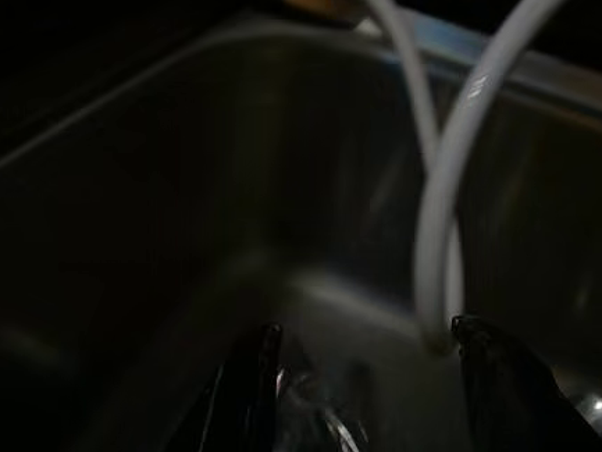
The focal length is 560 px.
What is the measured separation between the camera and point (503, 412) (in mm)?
82

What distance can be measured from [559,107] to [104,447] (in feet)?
1.04

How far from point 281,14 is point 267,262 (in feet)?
0.54

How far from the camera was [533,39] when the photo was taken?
0.584 ft

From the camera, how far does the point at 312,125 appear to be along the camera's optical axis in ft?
1.11

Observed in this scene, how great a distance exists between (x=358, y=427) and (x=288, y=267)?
12.2 cm

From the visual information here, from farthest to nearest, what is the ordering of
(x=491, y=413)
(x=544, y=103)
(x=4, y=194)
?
1. (x=544, y=103)
2. (x=4, y=194)
3. (x=491, y=413)

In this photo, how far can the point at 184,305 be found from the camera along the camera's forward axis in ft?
1.20

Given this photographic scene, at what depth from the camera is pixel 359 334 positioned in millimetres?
401

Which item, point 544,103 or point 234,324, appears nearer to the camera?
point 544,103

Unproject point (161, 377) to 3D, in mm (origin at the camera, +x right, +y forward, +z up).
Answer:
(-87, 349, -95)

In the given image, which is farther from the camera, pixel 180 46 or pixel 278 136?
pixel 278 136

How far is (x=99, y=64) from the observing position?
0.24 metres

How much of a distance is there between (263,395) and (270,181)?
28.0 cm

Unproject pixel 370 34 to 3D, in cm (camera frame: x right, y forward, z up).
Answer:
(4.0, 32.4, 11.0)

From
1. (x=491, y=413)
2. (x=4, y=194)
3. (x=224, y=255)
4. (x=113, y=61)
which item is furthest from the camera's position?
(x=224, y=255)

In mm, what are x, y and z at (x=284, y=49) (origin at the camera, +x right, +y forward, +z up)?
(-9, 321, 100)

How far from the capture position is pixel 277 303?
1.325ft

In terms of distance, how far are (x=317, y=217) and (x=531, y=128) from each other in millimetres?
147

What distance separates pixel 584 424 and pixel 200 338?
1.035ft

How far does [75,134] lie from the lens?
23.2 centimetres

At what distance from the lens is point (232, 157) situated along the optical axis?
33.4 centimetres

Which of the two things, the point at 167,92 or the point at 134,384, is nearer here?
the point at 167,92
